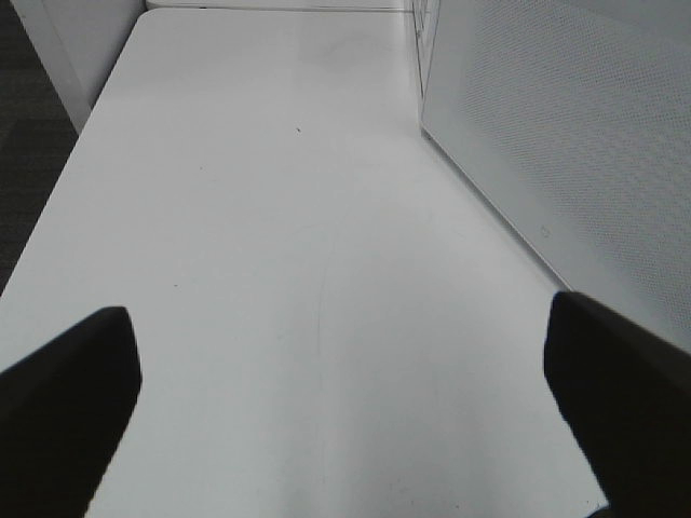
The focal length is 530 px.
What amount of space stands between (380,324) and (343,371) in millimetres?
48

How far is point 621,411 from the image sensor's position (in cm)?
9.5

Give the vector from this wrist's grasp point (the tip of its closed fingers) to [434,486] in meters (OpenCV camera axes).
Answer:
(0.057, 0.125, 0.214)

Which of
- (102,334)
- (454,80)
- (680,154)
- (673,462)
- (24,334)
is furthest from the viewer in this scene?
(454,80)

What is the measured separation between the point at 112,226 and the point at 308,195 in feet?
0.57

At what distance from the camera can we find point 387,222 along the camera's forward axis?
1.550 ft

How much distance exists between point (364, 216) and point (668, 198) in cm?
23.9

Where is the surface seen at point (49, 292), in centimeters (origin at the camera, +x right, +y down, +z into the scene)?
(-23.2, 4.6, 42.4)

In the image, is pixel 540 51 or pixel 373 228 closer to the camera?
pixel 540 51

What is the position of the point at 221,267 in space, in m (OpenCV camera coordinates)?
(-0.101, 0.026, 0.441)

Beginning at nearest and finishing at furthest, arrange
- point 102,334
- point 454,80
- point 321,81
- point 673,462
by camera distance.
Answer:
1. point 673,462
2. point 102,334
3. point 454,80
4. point 321,81

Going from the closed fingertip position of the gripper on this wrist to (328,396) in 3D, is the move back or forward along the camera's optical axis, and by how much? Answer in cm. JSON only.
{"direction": "forward", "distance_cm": 25.0}

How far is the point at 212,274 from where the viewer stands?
17.14 inches

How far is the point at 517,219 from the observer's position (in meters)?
0.45

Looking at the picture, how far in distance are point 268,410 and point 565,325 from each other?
0.29m

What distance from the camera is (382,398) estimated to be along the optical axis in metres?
0.37

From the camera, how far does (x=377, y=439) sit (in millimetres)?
353

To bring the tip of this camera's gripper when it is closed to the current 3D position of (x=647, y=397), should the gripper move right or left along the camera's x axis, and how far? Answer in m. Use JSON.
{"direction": "right", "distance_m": 0.050}

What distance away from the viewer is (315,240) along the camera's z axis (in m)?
0.46

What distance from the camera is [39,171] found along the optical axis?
156.3 cm

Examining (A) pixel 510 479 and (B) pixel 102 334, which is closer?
(B) pixel 102 334

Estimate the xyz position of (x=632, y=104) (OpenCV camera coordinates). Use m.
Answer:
(0.166, -0.075, 0.309)

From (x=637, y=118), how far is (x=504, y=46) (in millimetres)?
121

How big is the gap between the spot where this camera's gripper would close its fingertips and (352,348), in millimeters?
279

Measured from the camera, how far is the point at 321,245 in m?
0.46

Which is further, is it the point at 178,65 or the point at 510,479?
the point at 178,65

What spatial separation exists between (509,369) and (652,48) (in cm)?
22.4
